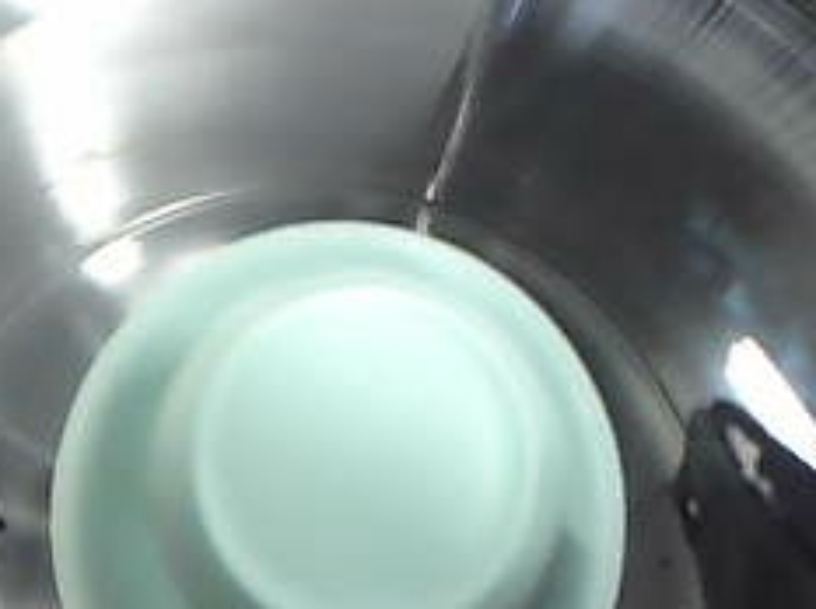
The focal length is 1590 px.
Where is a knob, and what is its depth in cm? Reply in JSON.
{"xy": [337, 505], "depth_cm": 11.5}
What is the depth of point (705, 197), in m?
0.18
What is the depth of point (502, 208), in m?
0.19
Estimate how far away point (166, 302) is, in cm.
13.7
